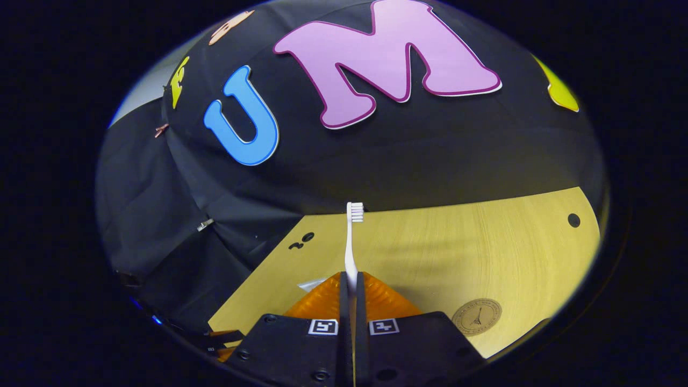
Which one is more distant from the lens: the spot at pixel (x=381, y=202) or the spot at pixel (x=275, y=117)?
The spot at pixel (x=381, y=202).

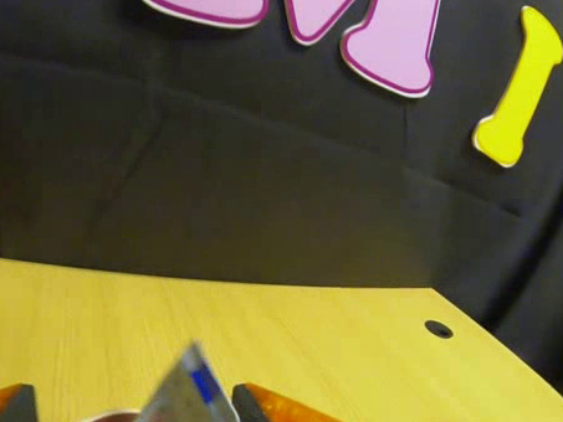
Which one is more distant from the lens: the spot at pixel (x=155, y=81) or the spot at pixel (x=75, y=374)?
The spot at pixel (x=155, y=81).

